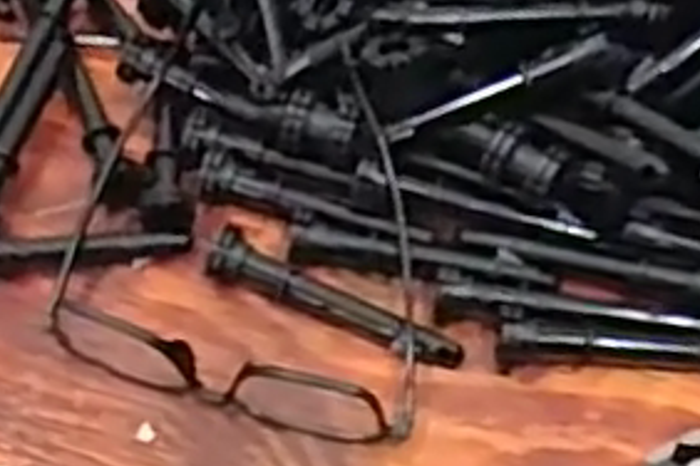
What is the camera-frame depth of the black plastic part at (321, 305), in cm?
48.8
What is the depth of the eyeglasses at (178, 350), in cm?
49.2
